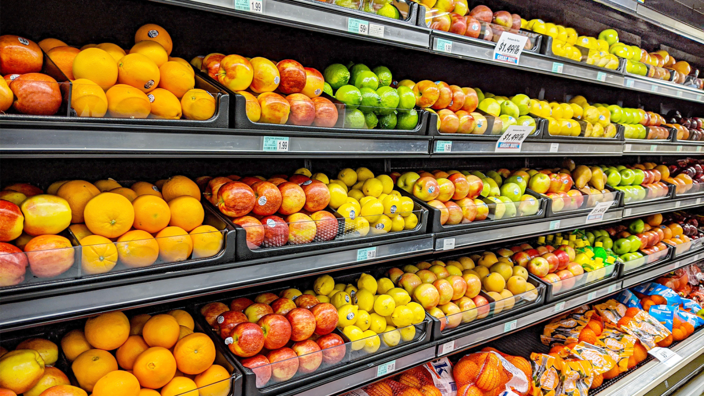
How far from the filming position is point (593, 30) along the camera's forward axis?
2.77 metres

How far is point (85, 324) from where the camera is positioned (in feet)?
3.95

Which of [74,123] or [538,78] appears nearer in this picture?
[74,123]

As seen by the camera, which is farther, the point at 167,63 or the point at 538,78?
the point at 538,78

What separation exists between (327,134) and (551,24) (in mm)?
1722

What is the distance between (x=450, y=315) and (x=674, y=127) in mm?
2575

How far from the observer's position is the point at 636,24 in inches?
109

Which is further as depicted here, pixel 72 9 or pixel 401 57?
pixel 401 57

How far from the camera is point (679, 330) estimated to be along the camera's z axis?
282cm

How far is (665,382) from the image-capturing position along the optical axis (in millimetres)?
2535

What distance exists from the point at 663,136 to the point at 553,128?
1418 millimetres

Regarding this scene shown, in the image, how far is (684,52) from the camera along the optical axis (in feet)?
11.4

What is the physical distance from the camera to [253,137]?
3.99 feet

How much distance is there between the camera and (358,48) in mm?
1848

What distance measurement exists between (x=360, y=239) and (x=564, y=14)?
80.5 inches

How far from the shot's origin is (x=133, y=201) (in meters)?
1.17

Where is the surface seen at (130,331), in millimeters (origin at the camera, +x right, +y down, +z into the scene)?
(-687, 413, 1309)

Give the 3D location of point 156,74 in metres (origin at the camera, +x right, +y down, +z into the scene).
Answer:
(-0.53, -0.33, 1.14)

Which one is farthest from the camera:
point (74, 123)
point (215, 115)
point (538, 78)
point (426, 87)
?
point (538, 78)

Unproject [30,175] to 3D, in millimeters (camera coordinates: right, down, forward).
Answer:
(-991, -69, 1296)

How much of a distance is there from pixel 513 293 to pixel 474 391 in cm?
52

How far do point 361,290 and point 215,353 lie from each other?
0.68 meters

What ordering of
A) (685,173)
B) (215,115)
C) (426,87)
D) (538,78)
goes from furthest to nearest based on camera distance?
1. (685,173)
2. (538,78)
3. (426,87)
4. (215,115)
